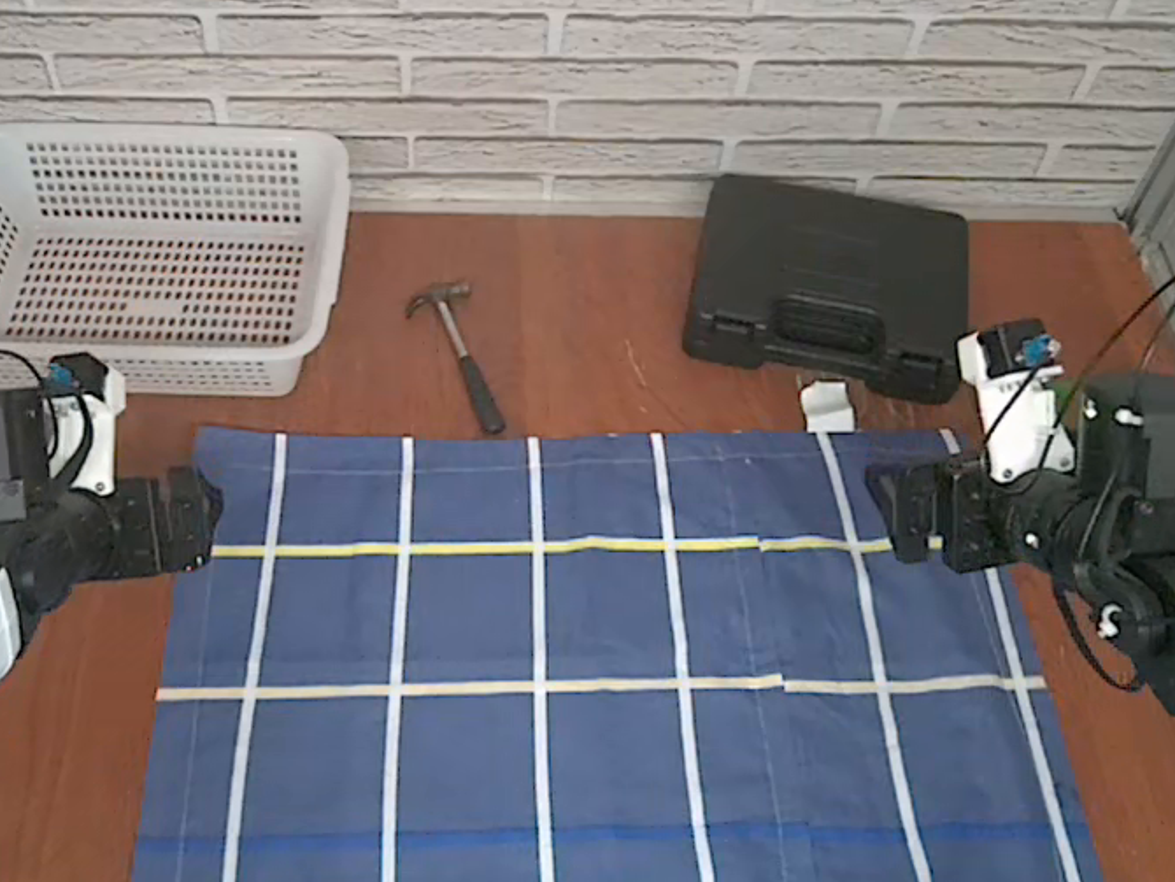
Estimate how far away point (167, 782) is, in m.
0.885
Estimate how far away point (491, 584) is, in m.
0.981
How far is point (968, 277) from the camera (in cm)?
111.9
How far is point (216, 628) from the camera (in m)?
0.956
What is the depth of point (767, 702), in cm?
92.6
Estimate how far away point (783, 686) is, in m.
0.925
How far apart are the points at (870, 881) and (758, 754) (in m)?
0.105
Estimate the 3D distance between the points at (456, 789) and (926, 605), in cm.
37.9
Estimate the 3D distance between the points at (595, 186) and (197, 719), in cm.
62.9
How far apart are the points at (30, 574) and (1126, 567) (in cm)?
55.3
